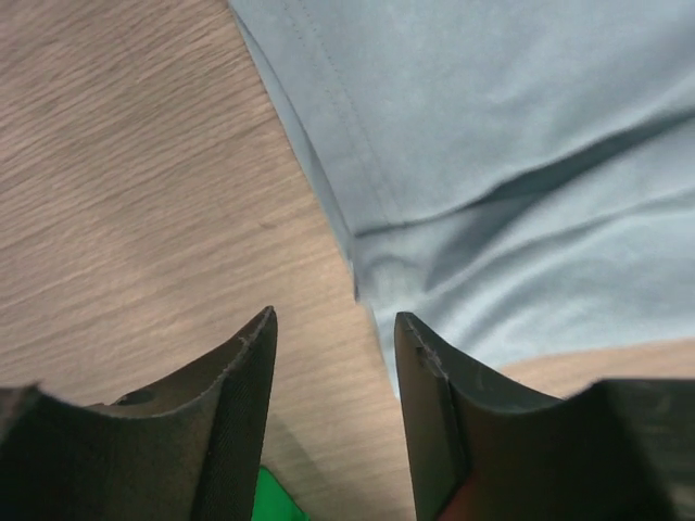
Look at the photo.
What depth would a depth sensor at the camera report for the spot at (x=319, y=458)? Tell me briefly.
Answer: 28.8 centimetres from the camera.
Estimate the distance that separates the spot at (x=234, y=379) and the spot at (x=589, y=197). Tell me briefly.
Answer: Roughly 17.6 centimetres in a straight line.
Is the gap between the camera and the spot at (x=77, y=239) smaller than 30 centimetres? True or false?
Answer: True
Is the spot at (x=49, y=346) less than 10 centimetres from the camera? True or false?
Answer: False
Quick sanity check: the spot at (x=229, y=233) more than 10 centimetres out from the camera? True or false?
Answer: True
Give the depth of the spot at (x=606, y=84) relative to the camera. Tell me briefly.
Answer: Its depth is about 16.8 centimetres.
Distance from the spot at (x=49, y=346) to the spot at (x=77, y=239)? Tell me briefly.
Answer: Estimated: 8.1 centimetres.
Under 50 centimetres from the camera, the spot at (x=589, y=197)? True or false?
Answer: True
